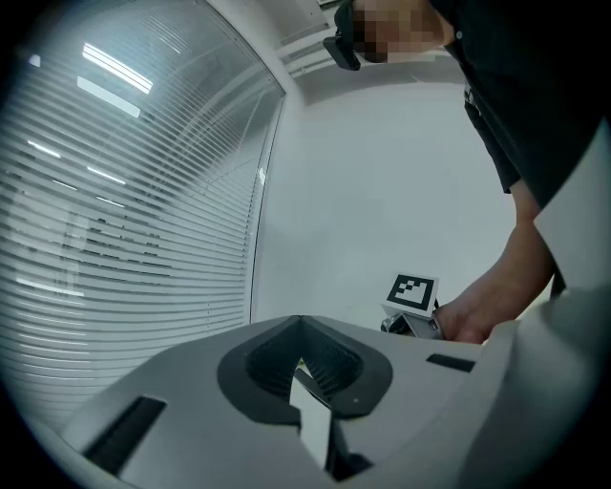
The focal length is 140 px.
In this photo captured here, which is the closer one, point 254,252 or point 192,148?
point 192,148

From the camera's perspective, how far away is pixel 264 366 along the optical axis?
6.5 centimetres

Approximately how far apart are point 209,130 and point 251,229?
40.5 centimetres

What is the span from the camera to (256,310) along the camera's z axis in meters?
0.567

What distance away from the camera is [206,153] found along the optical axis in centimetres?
36.6

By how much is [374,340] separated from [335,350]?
0.073 ft

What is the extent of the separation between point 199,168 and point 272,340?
1.661ft

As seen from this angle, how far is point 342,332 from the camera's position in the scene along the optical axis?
0.076 meters

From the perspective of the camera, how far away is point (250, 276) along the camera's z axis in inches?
21.84

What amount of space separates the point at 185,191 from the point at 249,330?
0.441 m

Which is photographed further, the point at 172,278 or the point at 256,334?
the point at 172,278

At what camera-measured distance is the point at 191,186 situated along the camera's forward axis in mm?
340

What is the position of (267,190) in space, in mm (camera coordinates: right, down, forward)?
(-178, -265, 665)

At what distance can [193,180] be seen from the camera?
1.123ft

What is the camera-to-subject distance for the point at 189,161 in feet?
1.058

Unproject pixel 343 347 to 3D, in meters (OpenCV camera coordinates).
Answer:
(0.020, 0.053, 0.064)

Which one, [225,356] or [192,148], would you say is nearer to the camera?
[225,356]
